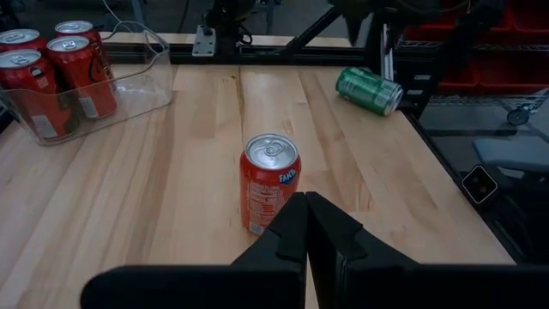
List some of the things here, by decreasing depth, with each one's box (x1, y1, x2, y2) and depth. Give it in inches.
1. metal wire shelf: [429, 94, 549, 110]; 78.7 in
2. red plastic bin: [474, 52, 549, 94]; 73.8 in
3. red plastic bin: [437, 65, 480, 95]; 71.3 in
4. green soda can: [335, 68, 403, 116]; 21.4 in
5. clear plastic bin: [2, 21, 173, 146]; 18.9 in
6. red Coca-Cola can: [55, 21, 113, 79]; 18.0 in
7. red Coca-Cola can: [47, 36, 117, 119]; 16.4 in
8. red Coca-Cola can: [0, 29, 47, 55]; 16.2 in
9. red Coca-Cola can: [0, 50, 79, 141]; 16.0 in
10. red Coca-Cola can: [240, 134, 301, 234]; 10.4 in

